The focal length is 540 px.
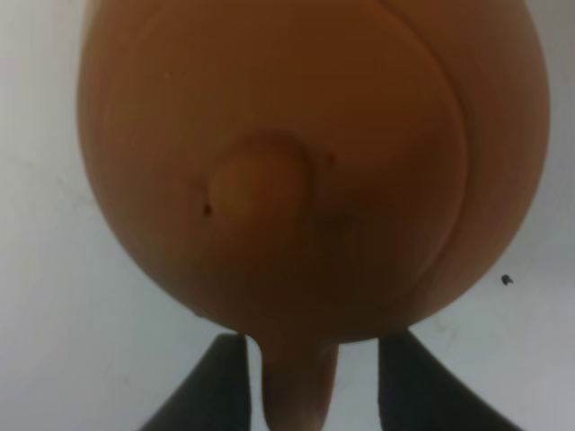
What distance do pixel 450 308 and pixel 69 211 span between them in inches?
4.55

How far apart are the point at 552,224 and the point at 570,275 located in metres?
0.017

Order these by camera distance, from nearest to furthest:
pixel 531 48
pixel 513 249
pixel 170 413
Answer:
pixel 170 413 < pixel 531 48 < pixel 513 249

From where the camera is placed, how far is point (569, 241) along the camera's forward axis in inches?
5.73

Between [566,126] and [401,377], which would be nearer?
[401,377]

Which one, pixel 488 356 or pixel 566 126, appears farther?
pixel 488 356

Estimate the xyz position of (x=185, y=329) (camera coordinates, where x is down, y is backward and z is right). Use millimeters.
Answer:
(36, -173, -32)

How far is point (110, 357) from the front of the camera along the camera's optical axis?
7.15 inches

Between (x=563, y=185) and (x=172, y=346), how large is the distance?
124 mm

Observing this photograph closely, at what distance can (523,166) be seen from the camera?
136 mm

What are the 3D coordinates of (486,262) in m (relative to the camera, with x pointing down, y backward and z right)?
(0.012, -0.146, 0.054)

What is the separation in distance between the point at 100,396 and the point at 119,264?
0.054 meters

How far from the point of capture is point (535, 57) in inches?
4.99

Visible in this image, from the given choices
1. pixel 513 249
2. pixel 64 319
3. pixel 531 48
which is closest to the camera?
pixel 531 48

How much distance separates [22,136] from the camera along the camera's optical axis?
153 mm

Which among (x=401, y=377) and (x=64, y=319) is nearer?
(x=401, y=377)

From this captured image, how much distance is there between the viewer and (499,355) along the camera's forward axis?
0.535 feet

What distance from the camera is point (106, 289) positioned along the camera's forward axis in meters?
0.171

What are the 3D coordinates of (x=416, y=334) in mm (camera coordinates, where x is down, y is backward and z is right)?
(35, -164, 39)

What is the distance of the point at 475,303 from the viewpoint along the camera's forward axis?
15.7 centimetres

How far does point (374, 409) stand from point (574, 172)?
0.311 ft

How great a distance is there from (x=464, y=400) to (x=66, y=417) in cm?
15.7

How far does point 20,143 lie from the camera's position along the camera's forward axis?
15.4 cm
